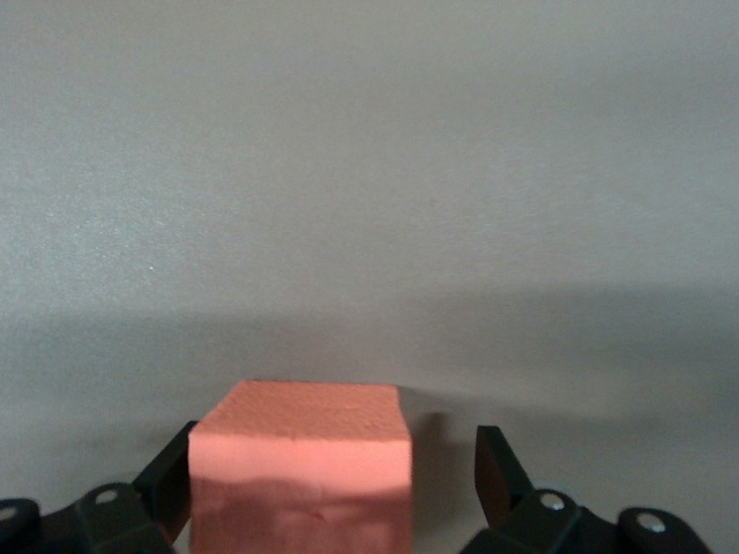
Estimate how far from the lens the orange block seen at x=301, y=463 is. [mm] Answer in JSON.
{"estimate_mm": 113}
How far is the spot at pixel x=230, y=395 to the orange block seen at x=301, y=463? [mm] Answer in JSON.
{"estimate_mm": 43}
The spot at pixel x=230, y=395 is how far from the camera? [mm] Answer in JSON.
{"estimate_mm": 145}
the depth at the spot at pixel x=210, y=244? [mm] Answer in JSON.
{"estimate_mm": 162}
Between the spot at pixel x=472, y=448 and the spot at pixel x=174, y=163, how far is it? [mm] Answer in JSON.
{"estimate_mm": 150}
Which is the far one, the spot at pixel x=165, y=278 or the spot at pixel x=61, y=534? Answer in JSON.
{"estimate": "spot at pixel x=165, y=278"}
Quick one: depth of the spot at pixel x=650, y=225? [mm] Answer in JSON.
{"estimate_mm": 164}
